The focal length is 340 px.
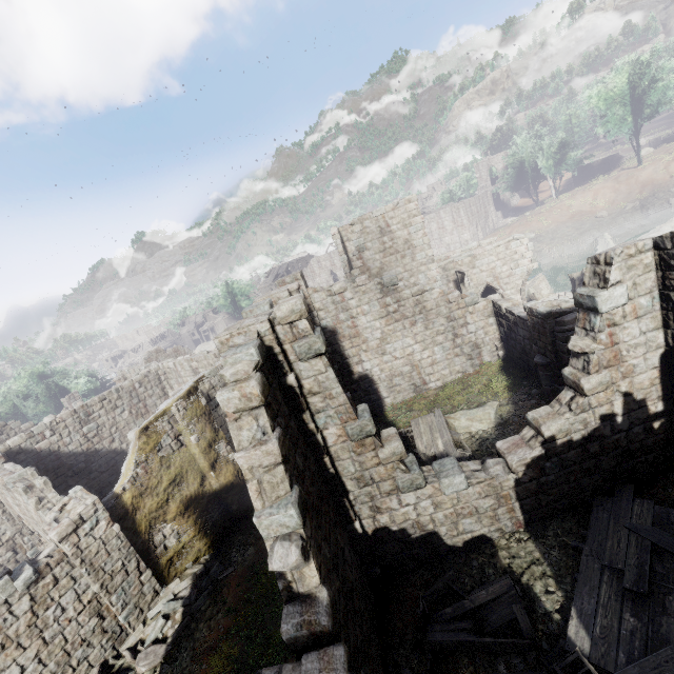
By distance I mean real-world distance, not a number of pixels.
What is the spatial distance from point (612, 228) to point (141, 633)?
51389 millimetres

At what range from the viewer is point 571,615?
692 cm

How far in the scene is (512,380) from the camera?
15.4 meters

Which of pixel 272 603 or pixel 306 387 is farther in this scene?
pixel 272 603

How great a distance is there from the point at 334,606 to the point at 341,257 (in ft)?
72.5

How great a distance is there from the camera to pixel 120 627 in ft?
36.1

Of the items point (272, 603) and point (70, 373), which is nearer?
point (272, 603)

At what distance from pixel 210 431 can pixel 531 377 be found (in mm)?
14404

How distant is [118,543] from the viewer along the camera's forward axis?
434 inches

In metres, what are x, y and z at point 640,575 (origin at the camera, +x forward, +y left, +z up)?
(6.95, -6.27, -4.92)

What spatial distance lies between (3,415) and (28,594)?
2060 inches

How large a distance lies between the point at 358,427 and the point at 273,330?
10.4ft

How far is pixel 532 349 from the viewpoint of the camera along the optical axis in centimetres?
1456

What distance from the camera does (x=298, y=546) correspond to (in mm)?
5426

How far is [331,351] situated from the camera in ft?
56.4

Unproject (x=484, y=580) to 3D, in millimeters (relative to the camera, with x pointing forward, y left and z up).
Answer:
(8445, -3708, -6110)

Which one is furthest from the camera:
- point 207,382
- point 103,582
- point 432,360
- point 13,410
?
point 13,410

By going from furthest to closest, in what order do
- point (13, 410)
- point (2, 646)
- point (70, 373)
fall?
point (70, 373) > point (13, 410) > point (2, 646)

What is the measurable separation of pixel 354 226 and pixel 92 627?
2070 cm

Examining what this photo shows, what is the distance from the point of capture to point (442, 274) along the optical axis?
22.1 m

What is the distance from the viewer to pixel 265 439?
5.89 metres

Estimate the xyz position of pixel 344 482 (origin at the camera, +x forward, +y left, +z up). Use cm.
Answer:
(873, -20, -378)

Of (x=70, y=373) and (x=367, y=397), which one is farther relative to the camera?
(x=70, y=373)
